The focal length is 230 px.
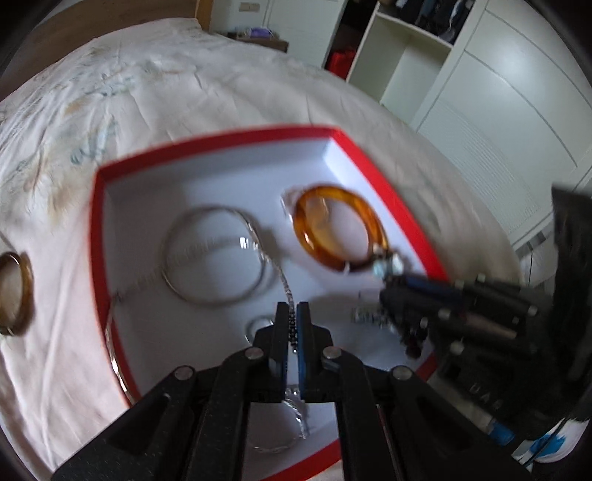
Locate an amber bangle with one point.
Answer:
(340,229)

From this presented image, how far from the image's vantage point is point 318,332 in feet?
0.307

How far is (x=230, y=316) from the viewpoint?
12.6cm

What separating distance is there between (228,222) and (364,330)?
12.0cm

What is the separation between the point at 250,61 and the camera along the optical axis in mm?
334

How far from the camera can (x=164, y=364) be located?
10.0 centimetres

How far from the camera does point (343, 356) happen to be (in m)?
0.073

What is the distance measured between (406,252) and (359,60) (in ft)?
4.700

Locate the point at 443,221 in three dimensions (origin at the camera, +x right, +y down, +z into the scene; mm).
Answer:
(155, -29, 198)

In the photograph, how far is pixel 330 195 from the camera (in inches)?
7.32

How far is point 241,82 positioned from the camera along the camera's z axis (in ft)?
0.850

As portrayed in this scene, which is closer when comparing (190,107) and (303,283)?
(303,283)

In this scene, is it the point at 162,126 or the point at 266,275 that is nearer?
the point at 266,275

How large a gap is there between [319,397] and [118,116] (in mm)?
333

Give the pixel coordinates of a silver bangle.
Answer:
(168,266)

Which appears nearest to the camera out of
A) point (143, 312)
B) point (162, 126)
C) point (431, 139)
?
point (143, 312)

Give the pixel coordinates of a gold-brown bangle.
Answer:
[11, 292]

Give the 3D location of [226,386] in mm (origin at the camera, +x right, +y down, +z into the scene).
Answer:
(-20, 42, 58)

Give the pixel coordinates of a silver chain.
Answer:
(287, 285)

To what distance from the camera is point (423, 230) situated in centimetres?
18.9

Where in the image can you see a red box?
(97,222)

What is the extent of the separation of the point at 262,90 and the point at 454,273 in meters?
0.316
